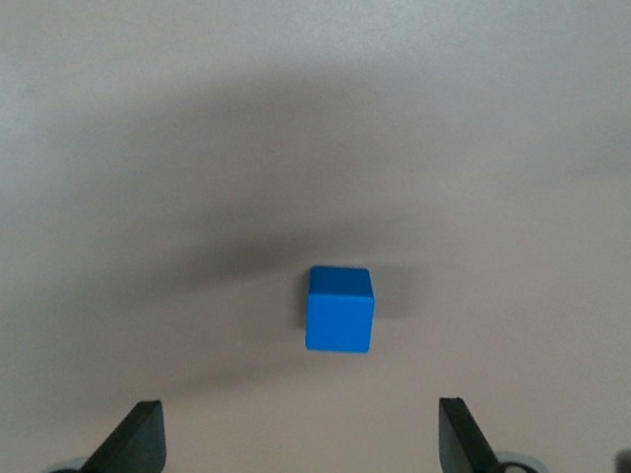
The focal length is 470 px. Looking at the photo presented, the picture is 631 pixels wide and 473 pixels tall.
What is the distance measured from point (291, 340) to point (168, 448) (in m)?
0.18

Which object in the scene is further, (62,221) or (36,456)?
(36,456)

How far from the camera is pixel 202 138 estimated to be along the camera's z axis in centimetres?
35.3

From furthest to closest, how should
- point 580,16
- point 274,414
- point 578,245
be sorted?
point 274,414 → point 578,245 → point 580,16

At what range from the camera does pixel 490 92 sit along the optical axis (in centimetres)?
33.4

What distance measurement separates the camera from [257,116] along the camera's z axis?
34.5cm

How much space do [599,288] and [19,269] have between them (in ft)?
1.61

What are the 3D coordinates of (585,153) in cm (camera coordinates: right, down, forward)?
(20.7, -6.3, 34.8)

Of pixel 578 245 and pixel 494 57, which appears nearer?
pixel 494 57

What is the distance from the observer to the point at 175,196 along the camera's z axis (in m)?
0.37

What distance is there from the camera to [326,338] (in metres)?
0.36

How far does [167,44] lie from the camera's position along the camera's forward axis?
329 millimetres

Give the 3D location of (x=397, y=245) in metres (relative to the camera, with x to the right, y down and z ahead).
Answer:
(0.067, 0.007, 0.381)

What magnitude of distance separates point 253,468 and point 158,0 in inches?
16.89

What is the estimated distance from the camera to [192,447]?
1.529 feet

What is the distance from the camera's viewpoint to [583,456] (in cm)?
46.2

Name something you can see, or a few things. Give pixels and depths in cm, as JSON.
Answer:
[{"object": "blue block", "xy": [339, 308], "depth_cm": 34.9}]

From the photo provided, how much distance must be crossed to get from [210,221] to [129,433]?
10.24 inches
